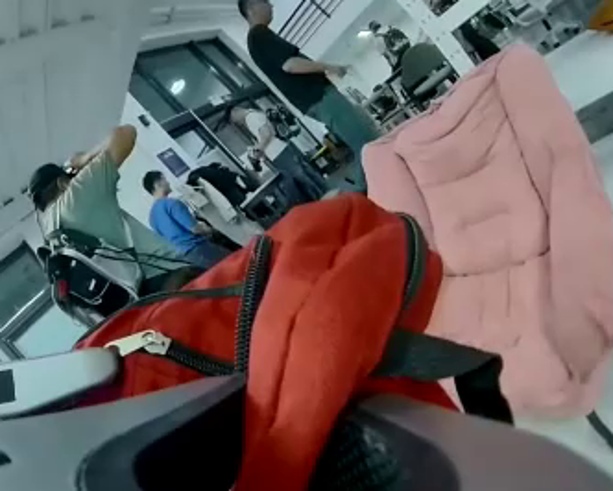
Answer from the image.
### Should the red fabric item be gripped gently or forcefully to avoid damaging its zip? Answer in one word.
Gently

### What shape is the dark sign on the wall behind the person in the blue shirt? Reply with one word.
Rectangular

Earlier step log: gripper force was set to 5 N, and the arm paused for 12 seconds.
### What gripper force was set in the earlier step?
The gripper force was set to 5 N.

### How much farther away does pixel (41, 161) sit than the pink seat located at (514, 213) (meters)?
1.40 m

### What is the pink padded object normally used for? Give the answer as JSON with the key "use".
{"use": "sitting on"}

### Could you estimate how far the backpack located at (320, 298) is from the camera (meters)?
0.09 m

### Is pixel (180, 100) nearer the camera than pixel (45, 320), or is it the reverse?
pixel (45, 320)

